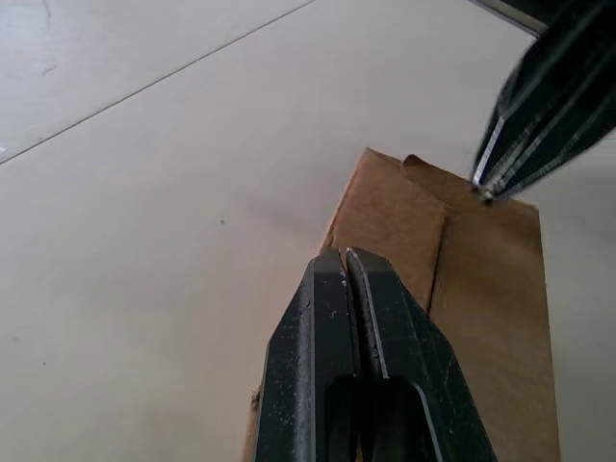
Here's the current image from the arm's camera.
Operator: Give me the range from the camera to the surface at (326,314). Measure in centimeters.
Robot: 6 cm
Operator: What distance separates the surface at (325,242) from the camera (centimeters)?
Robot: 11 cm
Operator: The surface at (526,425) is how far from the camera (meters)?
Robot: 0.09 m
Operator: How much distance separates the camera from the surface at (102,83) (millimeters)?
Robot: 244 mm
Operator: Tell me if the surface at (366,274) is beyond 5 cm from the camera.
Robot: yep
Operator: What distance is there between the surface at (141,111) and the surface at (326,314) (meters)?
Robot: 0.22 m
